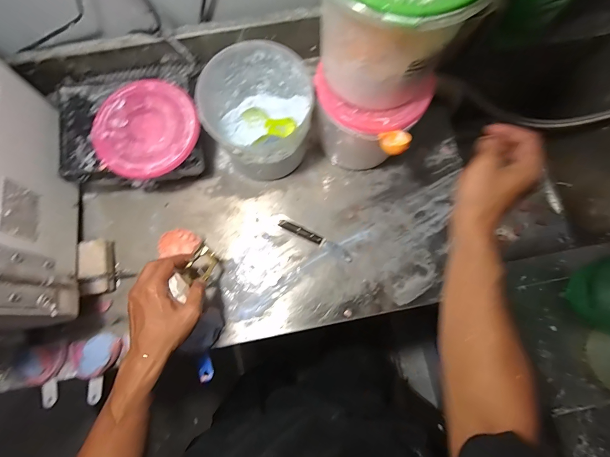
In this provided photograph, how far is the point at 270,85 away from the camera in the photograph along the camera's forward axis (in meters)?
0.528

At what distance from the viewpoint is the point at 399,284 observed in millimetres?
536

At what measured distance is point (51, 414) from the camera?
1.302 meters

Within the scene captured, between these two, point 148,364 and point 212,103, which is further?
point 212,103

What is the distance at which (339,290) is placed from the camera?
1.753 ft

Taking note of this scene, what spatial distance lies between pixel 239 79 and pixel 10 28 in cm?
30.9

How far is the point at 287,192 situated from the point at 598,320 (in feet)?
1.788

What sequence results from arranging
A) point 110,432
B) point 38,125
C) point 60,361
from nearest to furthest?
point 110,432
point 38,125
point 60,361

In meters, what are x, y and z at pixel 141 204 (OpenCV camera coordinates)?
(-0.288, -0.041, 0.555)

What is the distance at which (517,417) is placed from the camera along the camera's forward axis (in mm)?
314

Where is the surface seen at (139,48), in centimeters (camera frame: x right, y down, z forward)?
(-26.8, -29.0, 50.9)

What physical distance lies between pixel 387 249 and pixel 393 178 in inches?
5.14

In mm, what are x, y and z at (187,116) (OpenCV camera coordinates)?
(-176, -169, 474)

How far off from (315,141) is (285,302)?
0.293 meters

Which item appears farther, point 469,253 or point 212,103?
point 212,103

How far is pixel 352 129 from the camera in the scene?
1.401 feet

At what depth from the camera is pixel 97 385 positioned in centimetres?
49.4

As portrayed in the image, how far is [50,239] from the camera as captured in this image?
17.83 inches

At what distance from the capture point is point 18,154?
1.366ft

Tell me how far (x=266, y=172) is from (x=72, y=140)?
0.301 metres

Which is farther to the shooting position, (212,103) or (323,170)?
(323,170)

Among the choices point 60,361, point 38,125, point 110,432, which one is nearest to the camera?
point 110,432

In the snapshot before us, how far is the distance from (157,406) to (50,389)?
2.300ft
